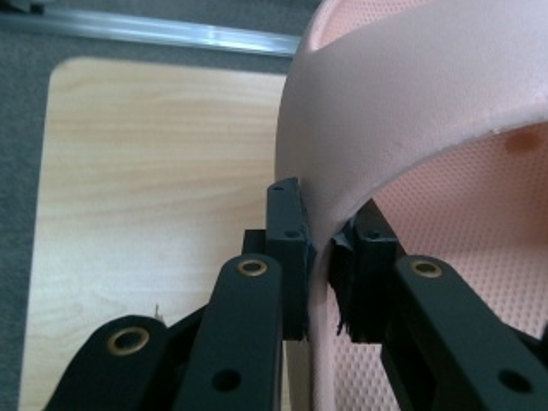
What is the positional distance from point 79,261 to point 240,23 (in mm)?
1170

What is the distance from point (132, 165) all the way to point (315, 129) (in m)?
0.206

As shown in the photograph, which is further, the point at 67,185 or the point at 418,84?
the point at 67,185

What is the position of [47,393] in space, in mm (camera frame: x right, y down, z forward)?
(-129, 106, 209)

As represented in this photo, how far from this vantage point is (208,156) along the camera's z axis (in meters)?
0.293

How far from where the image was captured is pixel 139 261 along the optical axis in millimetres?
250

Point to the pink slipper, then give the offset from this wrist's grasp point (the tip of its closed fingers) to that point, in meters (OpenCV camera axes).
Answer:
(461, 110), offset (0.028, -0.026, -0.036)

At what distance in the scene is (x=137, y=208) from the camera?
0.862 feet

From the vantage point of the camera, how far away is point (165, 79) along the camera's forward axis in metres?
0.307

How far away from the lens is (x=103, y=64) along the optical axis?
297 mm

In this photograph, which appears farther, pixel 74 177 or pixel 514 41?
pixel 74 177

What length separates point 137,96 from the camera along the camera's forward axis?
0.967 ft

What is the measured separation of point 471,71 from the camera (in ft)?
0.262

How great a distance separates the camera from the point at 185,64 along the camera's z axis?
3.616 feet

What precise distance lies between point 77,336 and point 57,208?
0.085m

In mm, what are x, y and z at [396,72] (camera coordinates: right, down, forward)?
(29, -32, 89)

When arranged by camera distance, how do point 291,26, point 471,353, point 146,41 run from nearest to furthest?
point 471,353
point 146,41
point 291,26

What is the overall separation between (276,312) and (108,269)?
0.697 feet
